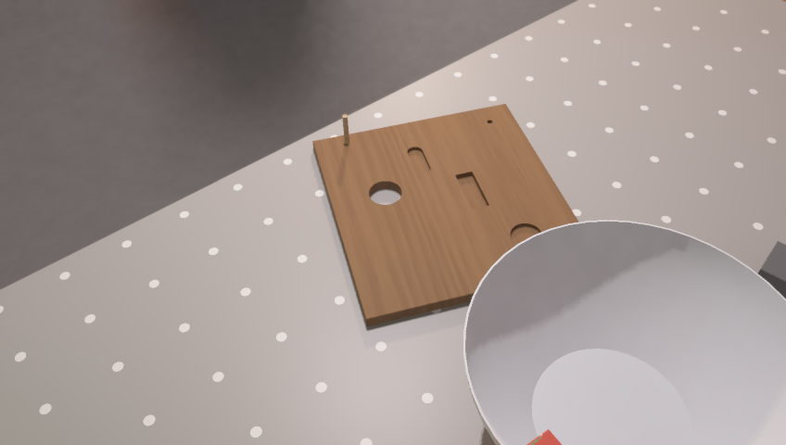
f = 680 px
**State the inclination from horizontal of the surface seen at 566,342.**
46°

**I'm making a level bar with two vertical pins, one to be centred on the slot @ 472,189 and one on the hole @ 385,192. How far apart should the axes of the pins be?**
7.9 cm

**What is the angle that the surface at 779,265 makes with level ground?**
0°

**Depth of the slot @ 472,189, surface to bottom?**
0.6 cm

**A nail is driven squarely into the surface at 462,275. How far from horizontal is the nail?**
90°

